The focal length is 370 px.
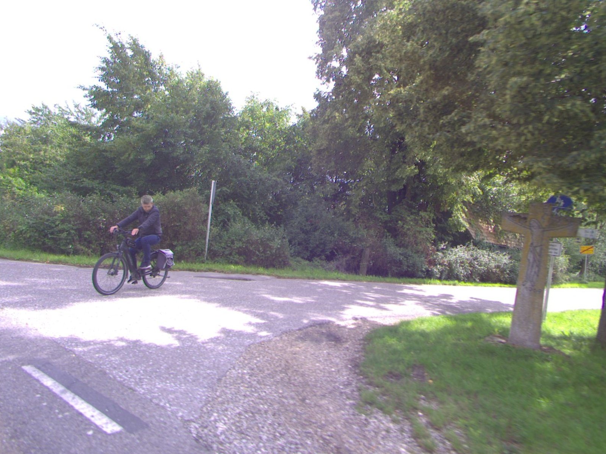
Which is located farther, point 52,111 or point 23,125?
point 52,111

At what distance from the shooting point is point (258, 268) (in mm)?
12753

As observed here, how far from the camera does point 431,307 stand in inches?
391

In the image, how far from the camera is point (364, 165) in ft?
60.1

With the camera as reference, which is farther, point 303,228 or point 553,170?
point 303,228

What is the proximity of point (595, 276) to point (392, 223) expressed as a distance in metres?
28.8

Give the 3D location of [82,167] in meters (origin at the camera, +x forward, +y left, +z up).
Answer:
(17.00, 9.68, 2.51)

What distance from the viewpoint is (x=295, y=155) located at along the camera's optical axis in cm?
2092

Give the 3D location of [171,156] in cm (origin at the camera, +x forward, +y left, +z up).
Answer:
(1481, 510, 263)

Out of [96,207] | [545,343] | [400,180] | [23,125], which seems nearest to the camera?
[545,343]

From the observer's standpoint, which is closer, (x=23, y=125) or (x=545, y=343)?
(x=545, y=343)

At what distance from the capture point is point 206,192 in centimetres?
1484

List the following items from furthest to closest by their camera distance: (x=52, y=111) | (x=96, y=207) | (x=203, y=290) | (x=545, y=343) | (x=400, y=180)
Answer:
(x=52, y=111) → (x=400, y=180) → (x=96, y=207) → (x=203, y=290) → (x=545, y=343)

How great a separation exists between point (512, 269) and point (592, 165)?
1867cm

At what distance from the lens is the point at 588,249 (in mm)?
28237

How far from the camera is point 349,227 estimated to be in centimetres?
1598

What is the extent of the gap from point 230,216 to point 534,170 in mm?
11882

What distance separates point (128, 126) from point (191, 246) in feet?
21.5

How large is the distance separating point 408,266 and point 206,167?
976 centimetres

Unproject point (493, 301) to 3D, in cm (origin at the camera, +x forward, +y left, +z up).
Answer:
(1267, -665, -250)

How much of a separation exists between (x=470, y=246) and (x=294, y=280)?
13.4m

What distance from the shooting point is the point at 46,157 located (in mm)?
21004

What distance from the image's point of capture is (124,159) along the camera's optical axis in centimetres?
1293
